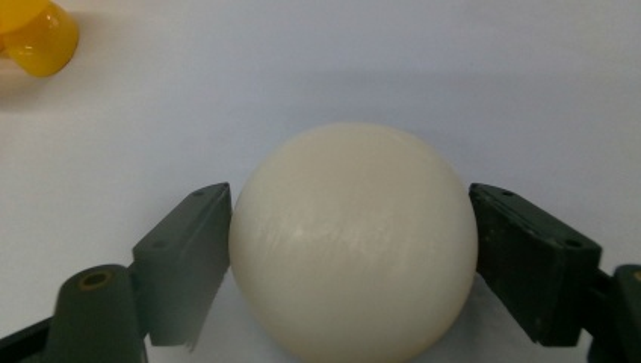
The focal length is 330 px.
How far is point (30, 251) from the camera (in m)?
0.14
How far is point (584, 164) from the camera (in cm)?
12.3
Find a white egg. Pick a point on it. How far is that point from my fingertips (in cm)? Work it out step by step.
Where the fingertips would meet: at (345, 200), depth ≈ 11.2 cm
White egg: at (353, 238), depth ≈ 7.1 cm
Forward = object depth - fingertip depth = 7.1 - 11.2 = -4.1 cm
Right of the fingertips ≈ -0.2 cm
Down from the fingertips ≈ 0.6 cm
Straight-line distance = √(forward² + right² + down²) = √((-4.1)² + (-0.2)² + 0.6²) = 4.1 cm
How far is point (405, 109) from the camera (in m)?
0.14
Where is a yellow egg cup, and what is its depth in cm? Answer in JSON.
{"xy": [38, 27], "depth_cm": 17.1}
